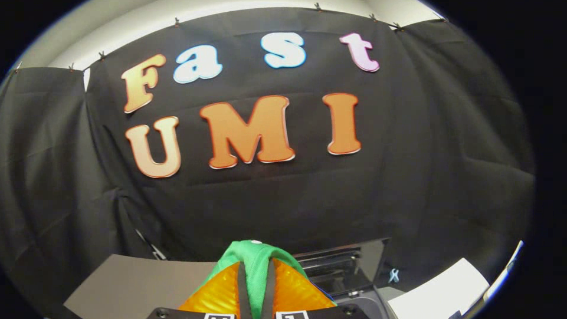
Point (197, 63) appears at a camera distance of 75 cm.
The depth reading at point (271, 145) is 82 cm.
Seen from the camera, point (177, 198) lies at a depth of 85 cm.
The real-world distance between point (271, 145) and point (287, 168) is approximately 13 cm.
